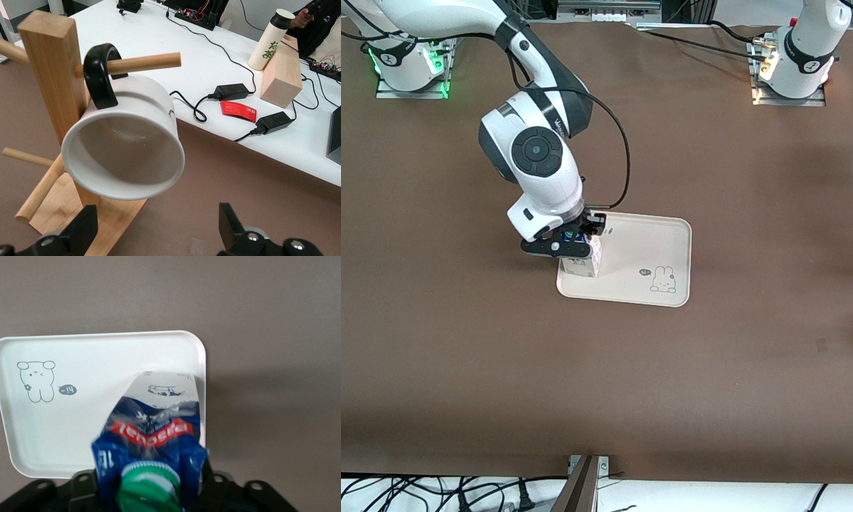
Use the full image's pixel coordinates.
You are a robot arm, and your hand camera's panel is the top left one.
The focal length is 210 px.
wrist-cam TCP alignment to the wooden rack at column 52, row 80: Left: 7.5cm / up: 9.9cm
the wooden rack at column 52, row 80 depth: 14.7cm
